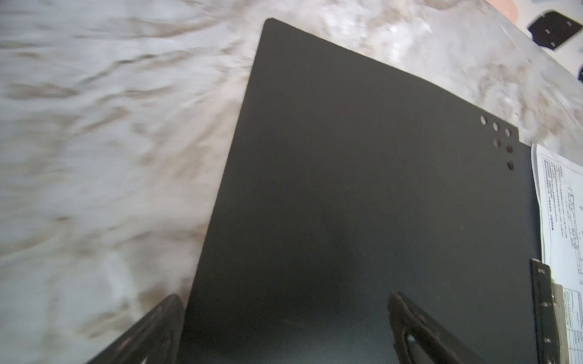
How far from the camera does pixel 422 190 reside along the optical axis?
0.151m

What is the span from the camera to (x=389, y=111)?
154 mm

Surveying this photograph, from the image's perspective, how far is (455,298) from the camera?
0.472ft

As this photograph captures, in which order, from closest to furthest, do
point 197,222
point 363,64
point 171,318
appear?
point 171,318
point 197,222
point 363,64

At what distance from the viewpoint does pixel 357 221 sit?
130 millimetres

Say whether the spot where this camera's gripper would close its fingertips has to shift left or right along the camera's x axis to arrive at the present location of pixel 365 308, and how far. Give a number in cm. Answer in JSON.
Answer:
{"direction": "right", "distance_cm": 4.7}

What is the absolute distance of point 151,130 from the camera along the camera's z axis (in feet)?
0.345

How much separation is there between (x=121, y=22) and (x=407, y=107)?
0.193m

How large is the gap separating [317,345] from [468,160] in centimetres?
18.4

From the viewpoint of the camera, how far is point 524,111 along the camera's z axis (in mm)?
221

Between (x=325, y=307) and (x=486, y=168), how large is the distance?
187mm

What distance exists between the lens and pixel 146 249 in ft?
0.316

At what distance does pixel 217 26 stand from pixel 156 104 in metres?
0.061

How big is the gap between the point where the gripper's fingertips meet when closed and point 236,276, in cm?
2.9

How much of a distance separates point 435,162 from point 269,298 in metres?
0.155

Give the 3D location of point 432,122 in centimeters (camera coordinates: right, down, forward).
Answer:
(12.0, -5.3, 16.7)

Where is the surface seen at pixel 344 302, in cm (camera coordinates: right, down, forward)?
(3.3, 6.0, 11.7)

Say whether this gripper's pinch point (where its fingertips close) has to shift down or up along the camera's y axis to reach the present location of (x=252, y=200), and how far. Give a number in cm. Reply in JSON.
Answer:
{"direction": "up", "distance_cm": 4.6}

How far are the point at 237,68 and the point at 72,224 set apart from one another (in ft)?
0.367

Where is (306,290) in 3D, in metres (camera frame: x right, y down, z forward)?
(0.011, 0.051, 0.112)

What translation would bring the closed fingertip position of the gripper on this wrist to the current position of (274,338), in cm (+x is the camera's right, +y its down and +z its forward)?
(-0.5, 1.9, 0.9)

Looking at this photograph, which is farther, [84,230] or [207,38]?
[207,38]

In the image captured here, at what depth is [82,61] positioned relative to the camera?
3.97 inches

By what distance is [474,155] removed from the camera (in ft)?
0.584

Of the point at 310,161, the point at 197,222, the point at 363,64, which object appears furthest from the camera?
the point at 363,64

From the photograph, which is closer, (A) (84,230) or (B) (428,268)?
(A) (84,230)

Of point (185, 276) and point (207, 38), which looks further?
point (207, 38)
